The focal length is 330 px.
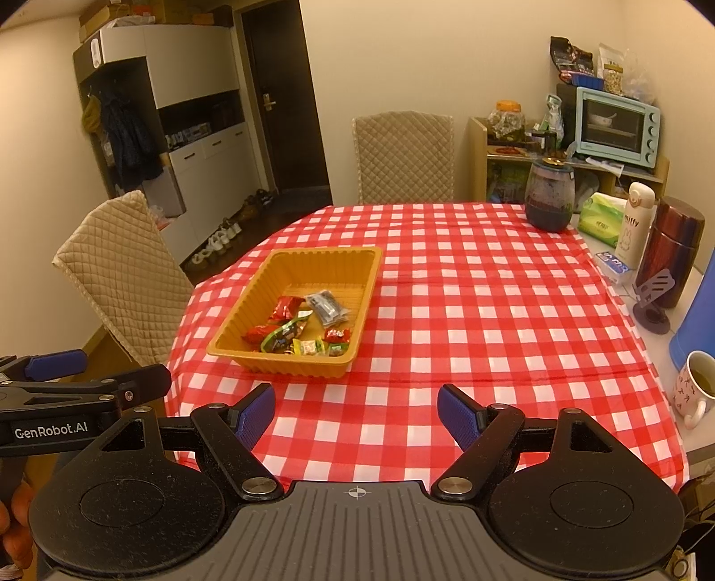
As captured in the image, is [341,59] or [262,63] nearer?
[341,59]

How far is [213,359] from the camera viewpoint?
1.654ft

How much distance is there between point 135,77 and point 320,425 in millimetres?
2608

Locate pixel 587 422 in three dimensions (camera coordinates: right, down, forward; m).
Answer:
(0.063, 0.031, 0.071)

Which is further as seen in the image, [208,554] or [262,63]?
[262,63]

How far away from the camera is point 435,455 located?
1.125ft

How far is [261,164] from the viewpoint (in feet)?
10.40

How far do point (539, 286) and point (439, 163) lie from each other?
0.96 meters

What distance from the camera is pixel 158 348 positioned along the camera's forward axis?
100.2 centimetres

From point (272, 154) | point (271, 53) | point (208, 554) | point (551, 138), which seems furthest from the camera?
point (272, 154)

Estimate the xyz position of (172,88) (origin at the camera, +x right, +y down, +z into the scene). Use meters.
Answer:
(-1.380, -1.657, 1.824)

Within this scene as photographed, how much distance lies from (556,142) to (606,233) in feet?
2.54

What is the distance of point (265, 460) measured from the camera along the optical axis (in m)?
0.36

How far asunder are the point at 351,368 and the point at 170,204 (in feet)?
7.71

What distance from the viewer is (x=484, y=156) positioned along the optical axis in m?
1.11

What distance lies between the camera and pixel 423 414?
38.7 cm

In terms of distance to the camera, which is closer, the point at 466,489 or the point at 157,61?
the point at 466,489

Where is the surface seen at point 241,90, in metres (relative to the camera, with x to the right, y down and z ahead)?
(-1.137, -2.169, 2.669)

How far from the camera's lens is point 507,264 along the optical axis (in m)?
0.61

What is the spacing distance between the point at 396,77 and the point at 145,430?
166.1 cm

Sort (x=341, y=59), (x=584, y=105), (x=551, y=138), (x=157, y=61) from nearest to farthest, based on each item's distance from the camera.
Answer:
(x=584, y=105) < (x=551, y=138) < (x=341, y=59) < (x=157, y=61)

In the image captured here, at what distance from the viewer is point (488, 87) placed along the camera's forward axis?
1.21 meters

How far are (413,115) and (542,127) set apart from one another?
24.48 inches
